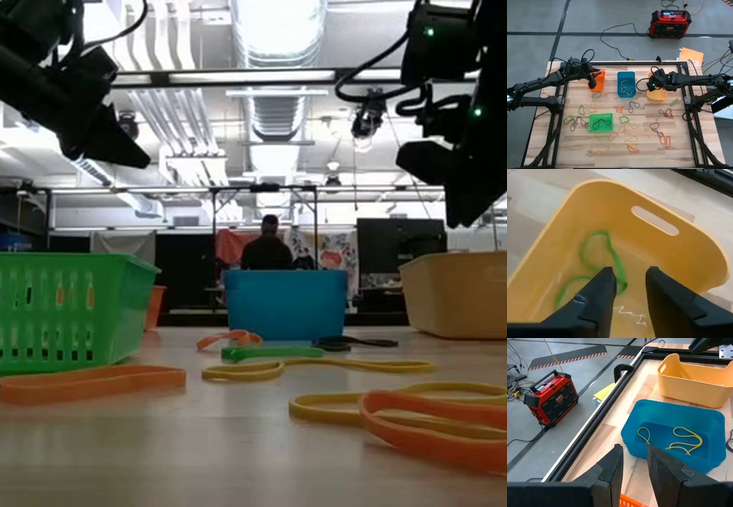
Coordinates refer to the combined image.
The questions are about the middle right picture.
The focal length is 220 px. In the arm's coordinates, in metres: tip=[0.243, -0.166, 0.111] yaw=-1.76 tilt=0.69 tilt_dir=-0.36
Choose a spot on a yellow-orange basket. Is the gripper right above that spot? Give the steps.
Yellow-orange basket: at (693, 249)
Going straight down, the gripper lands at: (605, 295)
Offset right in the image ≈ 0.071 m
Offset up in the image ≈ 0.036 m
Image right, in the arm's axes = (cos(yaw), sin(yaw)) = (cos(-1.76), sin(-1.76)) = (-0.188, -0.982)
Image up, in the arm's axes = (-sin(yaw), cos(yaw)) = (0.982, -0.188)
Move = offset right × image right + offset up × image up = 0.071 × (-0.188, -0.982) + 0.036 × (0.982, -0.188) = (0.022, -0.076) m
New position = tip + move = (0.243, -0.166) + (0.022, -0.076) = (0.265, -0.242) m
Distance to move = √(0.022² + (-0.076)²) = 0.079 m
Lined up (within 0.02 m)? 0.079 ≥ 0.02, so no
